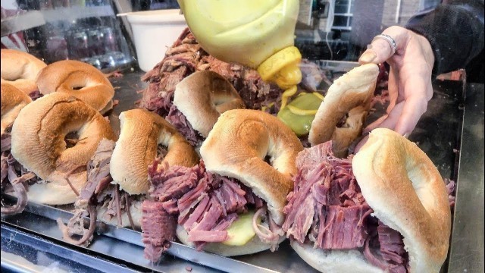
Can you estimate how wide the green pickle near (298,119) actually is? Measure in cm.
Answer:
5.1
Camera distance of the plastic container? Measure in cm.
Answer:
88.6
